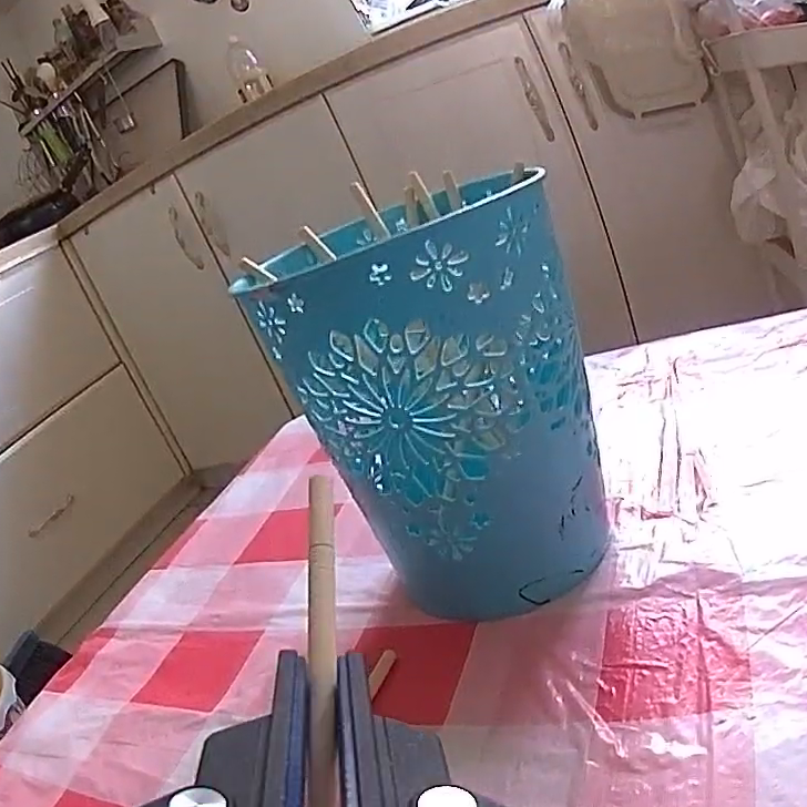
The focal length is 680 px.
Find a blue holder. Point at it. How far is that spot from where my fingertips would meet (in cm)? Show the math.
Where the fingertips would meet: at (328, 695), depth: about 12.9 cm
Blue holder: at (431, 353), depth: about 21.4 cm
Forward = object depth - fingertip depth = 21.4 - 12.9 = 8.5 cm
Right of the fingertips: about 3.4 cm
Down from the fingertips: about -8.6 cm
Distance = sqrt(forward^2 + right^2 + down^2) = sqrt(8.5^2 + 3.4^2 + (-8.6)^2) = 12.6 cm
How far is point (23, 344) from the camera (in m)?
1.36
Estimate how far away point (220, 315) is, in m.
1.40
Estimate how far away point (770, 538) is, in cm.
23.5
